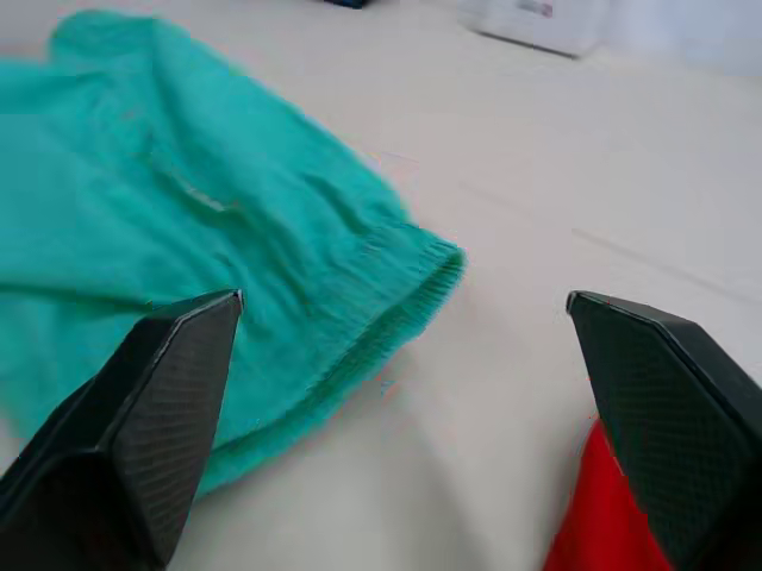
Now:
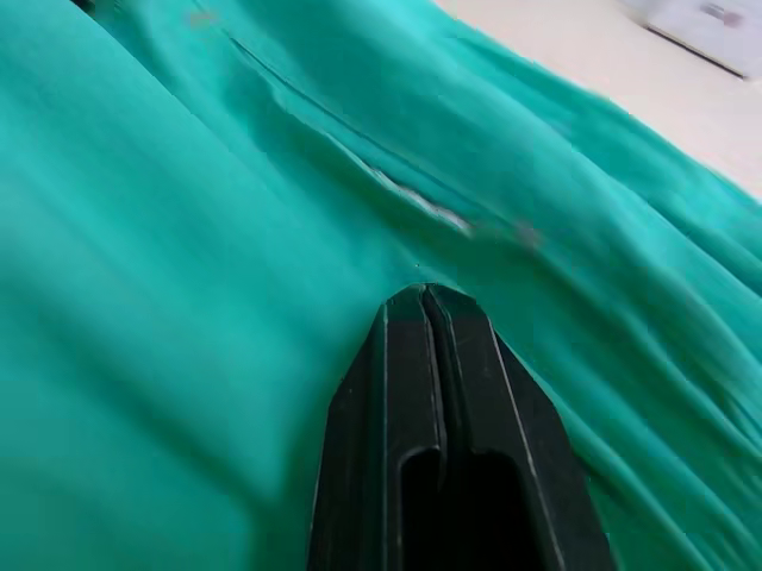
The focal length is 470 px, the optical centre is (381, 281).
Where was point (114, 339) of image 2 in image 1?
out of view
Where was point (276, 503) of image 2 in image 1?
out of view
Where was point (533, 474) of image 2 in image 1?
on the gripper
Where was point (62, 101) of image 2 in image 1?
out of view
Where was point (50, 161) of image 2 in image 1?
out of view
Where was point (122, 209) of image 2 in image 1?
out of view
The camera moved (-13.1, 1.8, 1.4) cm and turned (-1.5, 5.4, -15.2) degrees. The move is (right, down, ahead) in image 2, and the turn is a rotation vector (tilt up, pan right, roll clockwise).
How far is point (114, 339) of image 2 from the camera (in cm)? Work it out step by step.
Same point in image 1: out of view, so can't triangulate
Depth by eye ≈ 7.1 cm
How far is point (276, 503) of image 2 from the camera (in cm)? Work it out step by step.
Same point in image 1: out of view, so can't triangulate
Depth by eye ≈ 6.8 cm
